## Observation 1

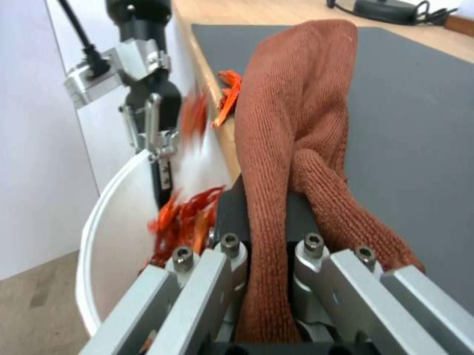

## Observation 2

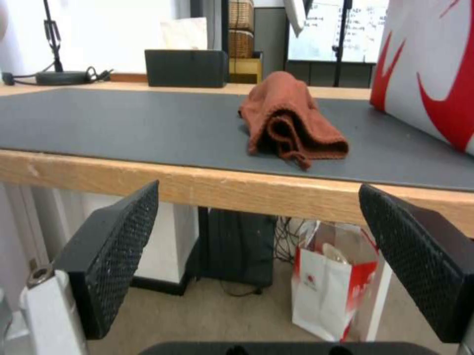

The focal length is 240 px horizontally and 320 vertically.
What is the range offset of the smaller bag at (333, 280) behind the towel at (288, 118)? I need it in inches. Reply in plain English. My estimate is 26.5 in.
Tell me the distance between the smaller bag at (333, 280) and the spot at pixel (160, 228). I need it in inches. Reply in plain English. Somewhere around 28.2 in.
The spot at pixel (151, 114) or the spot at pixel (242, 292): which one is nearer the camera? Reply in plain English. The nearer one is the spot at pixel (151, 114).
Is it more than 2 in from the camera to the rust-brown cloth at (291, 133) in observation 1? yes
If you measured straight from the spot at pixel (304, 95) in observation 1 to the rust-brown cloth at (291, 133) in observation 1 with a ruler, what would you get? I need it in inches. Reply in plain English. Looks like 1.2 in.
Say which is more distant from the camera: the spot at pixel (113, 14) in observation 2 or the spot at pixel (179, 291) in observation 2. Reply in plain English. My answer is the spot at pixel (179, 291) in observation 2.
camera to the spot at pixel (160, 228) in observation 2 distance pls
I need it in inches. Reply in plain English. Roughly 40.8 in from the viewpoint.
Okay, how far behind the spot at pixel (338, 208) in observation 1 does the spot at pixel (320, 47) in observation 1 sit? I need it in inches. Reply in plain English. It's 2.7 in farther away.
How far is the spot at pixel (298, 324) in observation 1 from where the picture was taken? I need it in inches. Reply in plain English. Roughly 3.6 in from the viewpoint.
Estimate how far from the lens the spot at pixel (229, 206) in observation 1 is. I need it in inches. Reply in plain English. The spot at pixel (229, 206) in observation 1 sits about 4.3 in away.
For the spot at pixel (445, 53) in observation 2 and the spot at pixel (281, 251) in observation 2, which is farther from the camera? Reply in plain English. The spot at pixel (281, 251) in observation 2, by depth.
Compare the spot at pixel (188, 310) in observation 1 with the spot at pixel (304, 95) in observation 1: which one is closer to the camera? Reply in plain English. The spot at pixel (188, 310) in observation 1 is the nearer one.
